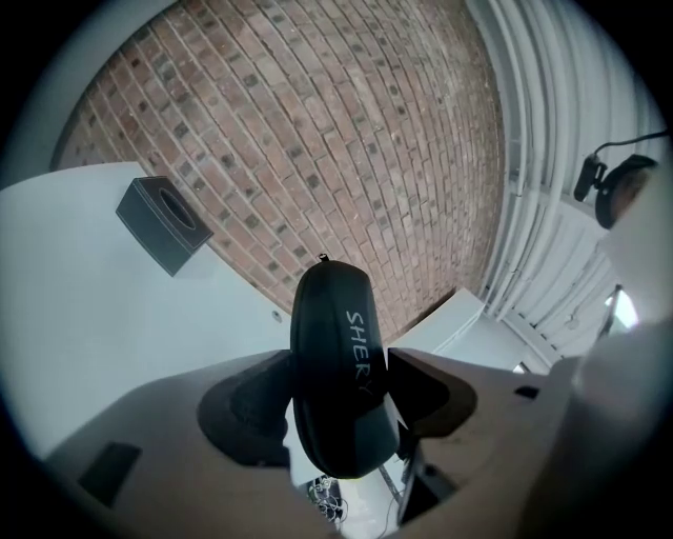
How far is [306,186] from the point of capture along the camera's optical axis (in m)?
0.471

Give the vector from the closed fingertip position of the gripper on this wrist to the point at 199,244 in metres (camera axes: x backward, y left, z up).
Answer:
(-0.169, 0.311, 0.109)

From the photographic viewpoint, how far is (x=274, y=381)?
8.1cm

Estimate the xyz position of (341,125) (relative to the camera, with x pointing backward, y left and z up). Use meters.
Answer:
(-0.394, -0.010, 0.453)

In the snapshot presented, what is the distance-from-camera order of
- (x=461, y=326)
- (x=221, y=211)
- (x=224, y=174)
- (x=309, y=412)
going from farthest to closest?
1. (x=461, y=326)
2. (x=221, y=211)
3. (x=224, y=174)
4. (x=309, y=412)

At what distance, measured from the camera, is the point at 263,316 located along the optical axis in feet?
1.723

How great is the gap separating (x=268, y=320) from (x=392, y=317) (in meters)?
0.888

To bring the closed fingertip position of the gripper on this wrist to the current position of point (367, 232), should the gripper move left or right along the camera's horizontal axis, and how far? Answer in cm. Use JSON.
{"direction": "right", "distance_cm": 11.6}

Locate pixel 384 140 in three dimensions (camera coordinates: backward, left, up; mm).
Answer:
(-457, -164, 460)

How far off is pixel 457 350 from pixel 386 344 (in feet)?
4.270

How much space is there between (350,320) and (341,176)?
1.705 feet

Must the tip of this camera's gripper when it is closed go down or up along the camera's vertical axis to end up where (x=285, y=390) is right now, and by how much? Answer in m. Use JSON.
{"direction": "down", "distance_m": 0.029}

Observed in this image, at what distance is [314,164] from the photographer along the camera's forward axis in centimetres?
44.1

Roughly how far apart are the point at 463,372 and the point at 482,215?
1376mm

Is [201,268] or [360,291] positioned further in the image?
[201,268]

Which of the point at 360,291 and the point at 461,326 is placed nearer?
the point at 360,291

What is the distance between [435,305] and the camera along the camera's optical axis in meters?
1.323

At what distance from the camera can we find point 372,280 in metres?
0.816

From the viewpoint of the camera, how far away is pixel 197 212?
1.248 ft

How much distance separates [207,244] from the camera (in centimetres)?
44.4

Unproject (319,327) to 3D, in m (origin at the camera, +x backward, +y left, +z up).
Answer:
(-0.102, 0.013, -0.039)

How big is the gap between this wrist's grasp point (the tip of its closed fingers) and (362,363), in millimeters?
18

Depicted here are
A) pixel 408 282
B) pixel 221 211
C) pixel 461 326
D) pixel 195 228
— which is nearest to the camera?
pixel 195 228

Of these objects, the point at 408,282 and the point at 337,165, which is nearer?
the point at 337,165

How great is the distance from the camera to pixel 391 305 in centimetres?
102.2

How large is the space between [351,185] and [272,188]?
0.266 meters

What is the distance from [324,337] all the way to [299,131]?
0.537 meters
